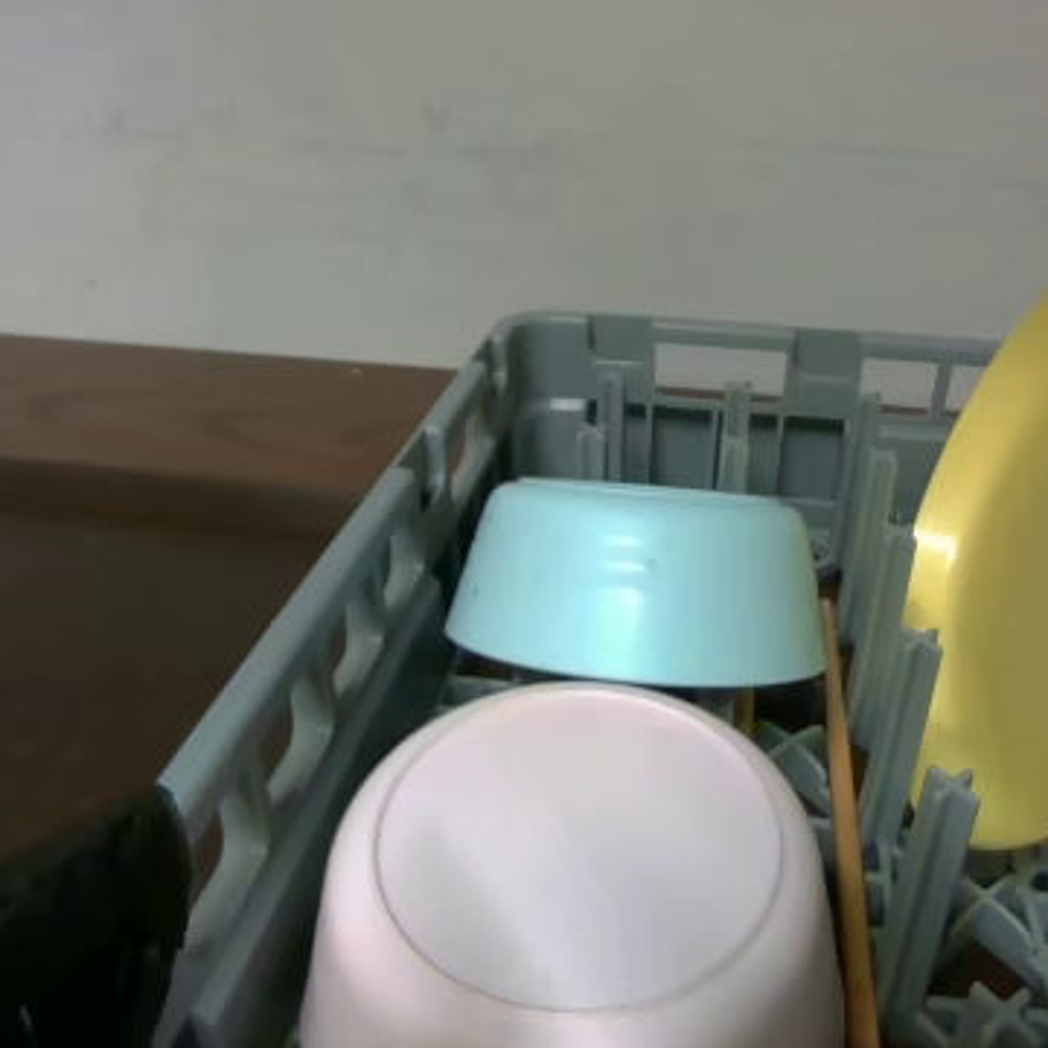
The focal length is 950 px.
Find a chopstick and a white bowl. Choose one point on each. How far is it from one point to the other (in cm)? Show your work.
Chopstick: at (854, 906), depth ≈ 26.1 cm
White bowl: at (574, 898), depth ≈ 17.4 cm
Offset across the image ≈ 8.1 cm
Depth offset = 26.1 - 17.4 = 8.7 cm
Total distance = sqrt(offset across the image^2 + depth offset^2) = sqrt(8.1^2 + 8.7^2) = 11.9 cm
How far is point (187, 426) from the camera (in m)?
0.55
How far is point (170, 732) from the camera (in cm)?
33.7
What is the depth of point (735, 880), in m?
0.18
